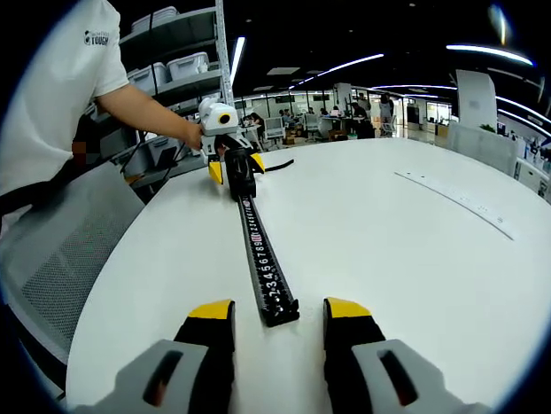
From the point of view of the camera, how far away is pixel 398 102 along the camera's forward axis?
4.420 metres

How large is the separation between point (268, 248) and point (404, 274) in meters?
0.131

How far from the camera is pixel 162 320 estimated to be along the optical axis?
120 mm

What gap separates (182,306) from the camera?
13.5 centimetres

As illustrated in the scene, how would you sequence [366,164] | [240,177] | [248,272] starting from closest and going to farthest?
[248,272] < [240,177] < [366,164]

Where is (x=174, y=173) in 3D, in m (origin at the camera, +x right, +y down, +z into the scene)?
(-0.640, -0.217, 1.058)

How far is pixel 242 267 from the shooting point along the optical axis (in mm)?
175

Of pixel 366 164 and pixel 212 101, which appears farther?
pixel 366 164

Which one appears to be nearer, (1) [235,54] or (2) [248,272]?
(2) [248,272]

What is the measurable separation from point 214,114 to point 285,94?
606.4 cm

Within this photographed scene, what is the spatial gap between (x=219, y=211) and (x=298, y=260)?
0.174 m

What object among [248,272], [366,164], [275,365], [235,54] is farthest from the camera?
[235,54]

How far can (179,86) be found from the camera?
838 millimetres

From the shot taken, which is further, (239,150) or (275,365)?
(239,150)

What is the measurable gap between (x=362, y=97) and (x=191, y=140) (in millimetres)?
6218

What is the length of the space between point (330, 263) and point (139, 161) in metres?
1.537

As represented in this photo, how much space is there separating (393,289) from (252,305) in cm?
11.6

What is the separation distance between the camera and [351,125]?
14.071 feet

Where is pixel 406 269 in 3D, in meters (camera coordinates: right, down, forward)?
(0.118, 0.056, 0.133)

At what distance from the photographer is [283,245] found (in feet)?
0.649

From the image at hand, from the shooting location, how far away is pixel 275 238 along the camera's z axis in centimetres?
21.1

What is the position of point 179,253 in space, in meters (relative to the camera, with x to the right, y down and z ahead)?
(-0.120, 0.056, 0.207)

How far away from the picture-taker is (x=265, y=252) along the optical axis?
0.575 feet
